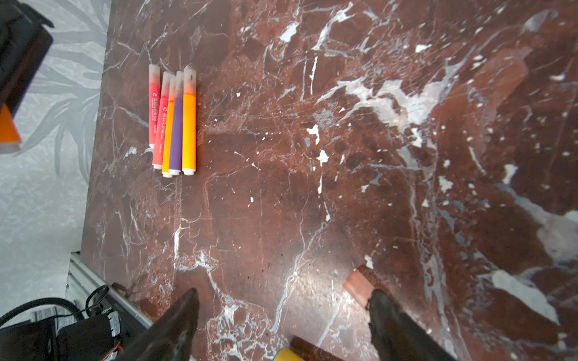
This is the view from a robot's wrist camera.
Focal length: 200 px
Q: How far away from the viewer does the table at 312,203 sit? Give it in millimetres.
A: 171 mm
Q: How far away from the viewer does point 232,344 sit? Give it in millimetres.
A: 206 mm
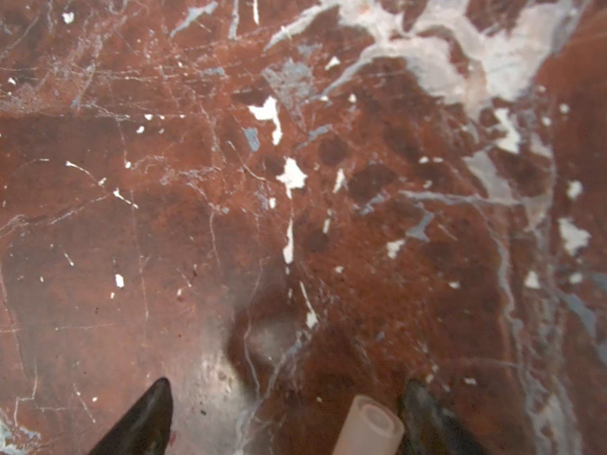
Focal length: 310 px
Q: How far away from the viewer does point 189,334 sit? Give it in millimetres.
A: 117 mm
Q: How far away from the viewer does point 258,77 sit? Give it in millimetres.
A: 111 mm
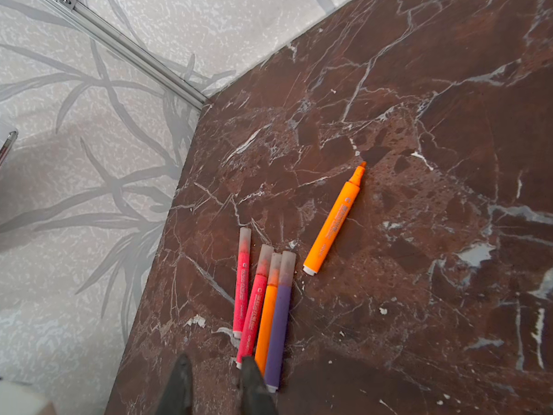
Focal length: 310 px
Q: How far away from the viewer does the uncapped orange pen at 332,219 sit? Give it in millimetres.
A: 342 mm
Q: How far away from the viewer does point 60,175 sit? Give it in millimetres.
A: 557 mm
